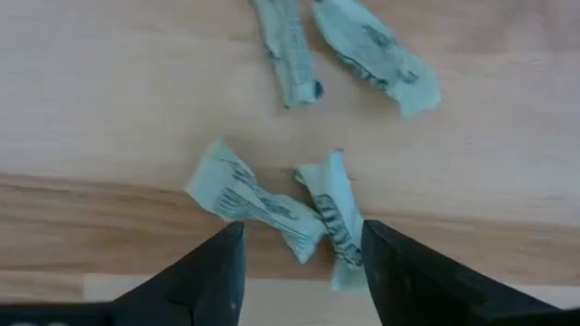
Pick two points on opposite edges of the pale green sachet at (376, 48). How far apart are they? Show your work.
True size ≈ 1.9 cm
Edges: (354, 72), (392, 32)
Apparent size = sqrt((392 - 354)^2 + (72 - 32)^2) = 55 px
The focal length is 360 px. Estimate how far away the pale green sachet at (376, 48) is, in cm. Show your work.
Depth = focal length * true size / apparent size = 360 * 1.9 / 55 = 12.4 cm
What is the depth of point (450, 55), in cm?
14.0
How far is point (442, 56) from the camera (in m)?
0.139
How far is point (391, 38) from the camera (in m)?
0.127
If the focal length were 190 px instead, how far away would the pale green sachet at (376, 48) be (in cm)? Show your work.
Depth = focal length * true size / apparent size = 190 * 1.9 / 55 = 6.6 cm
